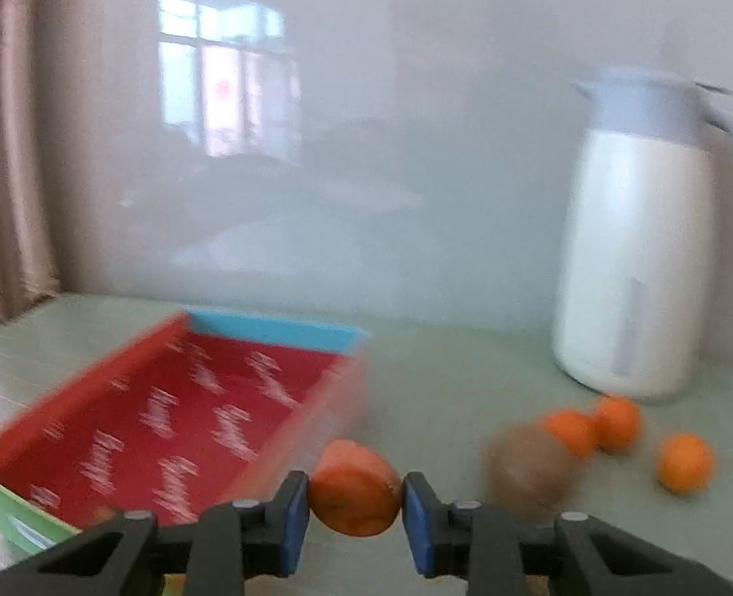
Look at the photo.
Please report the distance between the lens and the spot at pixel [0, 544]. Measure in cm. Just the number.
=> 21.0
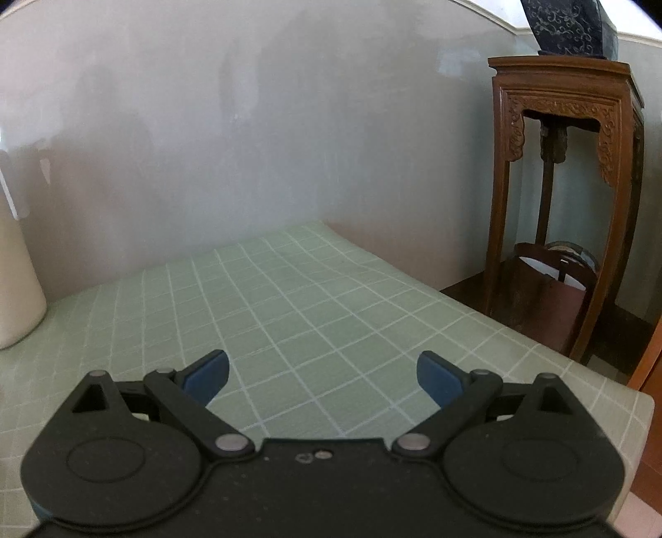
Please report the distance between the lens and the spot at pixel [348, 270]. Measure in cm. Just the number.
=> 35.9
